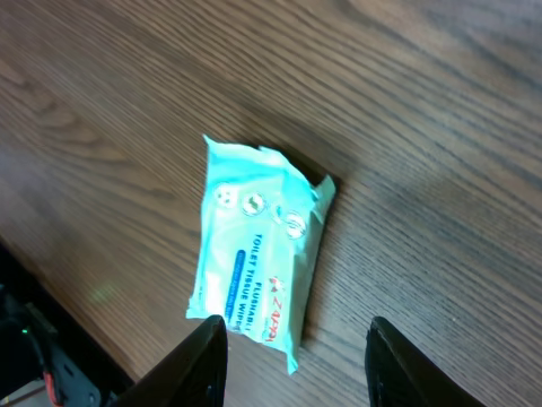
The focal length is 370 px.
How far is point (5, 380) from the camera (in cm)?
32.1
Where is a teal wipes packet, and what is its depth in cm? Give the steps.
Location: (264, 209)
Opposite edges: (201, 244), (313, 268)
Span in pixels = √((313 − 201)² + (268 − 244)²) = 115 px
Physical span ≈ 6.3 cm
Depth = focal length × physical span ÷ span in pixels = 370 × 6.3 ÷ 115 = 20.3 cm
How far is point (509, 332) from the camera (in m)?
0.171
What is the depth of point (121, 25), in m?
0.243
